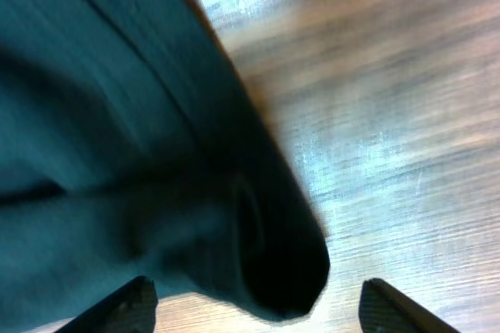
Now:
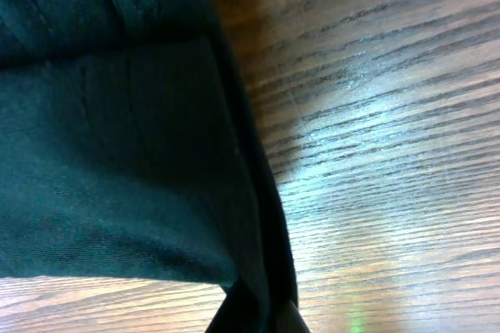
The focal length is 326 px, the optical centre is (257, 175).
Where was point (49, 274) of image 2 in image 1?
out of view
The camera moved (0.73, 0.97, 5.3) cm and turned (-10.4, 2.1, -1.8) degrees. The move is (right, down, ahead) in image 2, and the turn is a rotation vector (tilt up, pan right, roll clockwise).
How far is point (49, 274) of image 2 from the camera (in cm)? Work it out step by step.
Same point in image 1: out of view, so can't triangulate
Estimated depth ≈ 16.2 cm
